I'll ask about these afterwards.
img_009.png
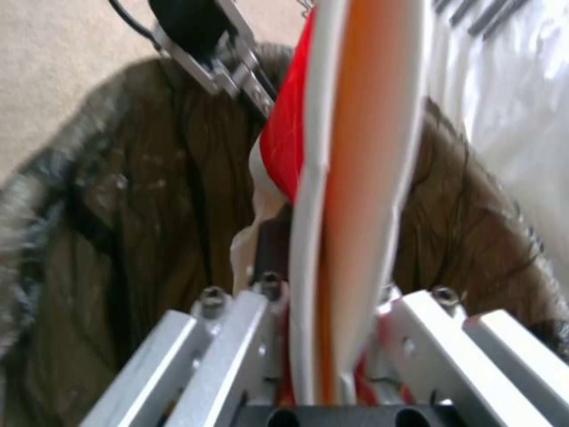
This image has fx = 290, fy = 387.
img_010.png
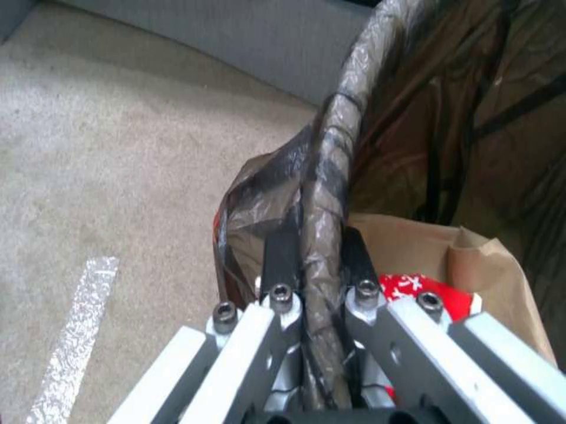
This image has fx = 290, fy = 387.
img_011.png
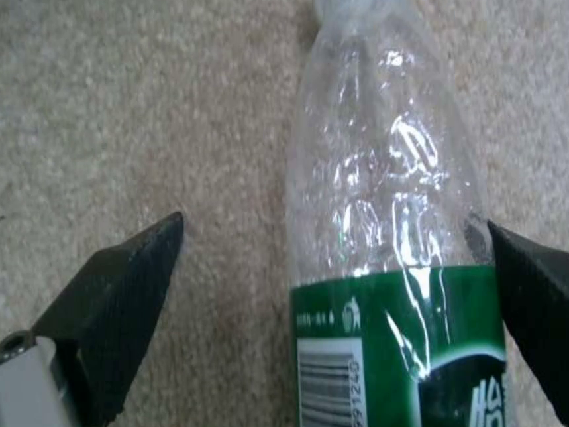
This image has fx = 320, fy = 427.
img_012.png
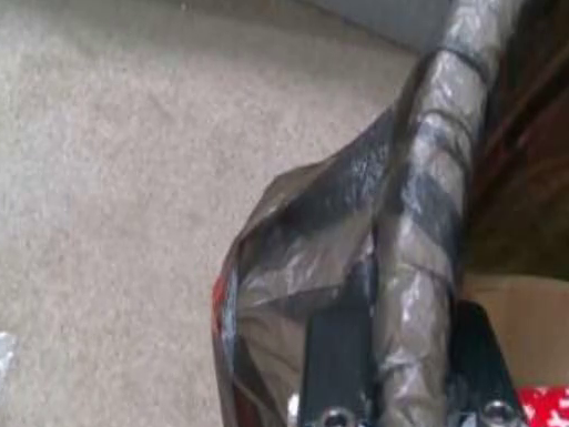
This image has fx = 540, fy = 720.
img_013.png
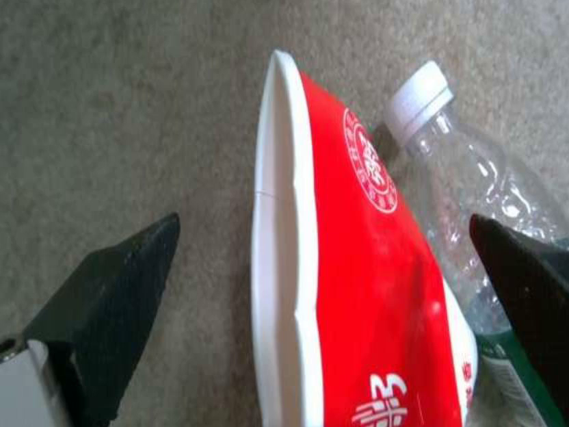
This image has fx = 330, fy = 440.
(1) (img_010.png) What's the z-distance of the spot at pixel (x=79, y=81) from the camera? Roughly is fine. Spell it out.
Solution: Fifty-seven centimetres
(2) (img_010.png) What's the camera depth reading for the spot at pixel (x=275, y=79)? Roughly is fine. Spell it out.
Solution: Sixty-three centimetres
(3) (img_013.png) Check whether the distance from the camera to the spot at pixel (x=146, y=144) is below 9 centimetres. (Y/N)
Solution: N
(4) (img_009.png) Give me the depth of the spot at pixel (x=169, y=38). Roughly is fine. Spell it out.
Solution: Nineteen centimetres
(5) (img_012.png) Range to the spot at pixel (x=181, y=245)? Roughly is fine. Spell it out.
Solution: Fifty-one centimetres
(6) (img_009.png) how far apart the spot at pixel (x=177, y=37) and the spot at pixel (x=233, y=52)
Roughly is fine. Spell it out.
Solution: Four centimetres
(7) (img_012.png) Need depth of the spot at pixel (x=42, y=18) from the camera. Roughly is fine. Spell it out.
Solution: Sixty-two centimetres
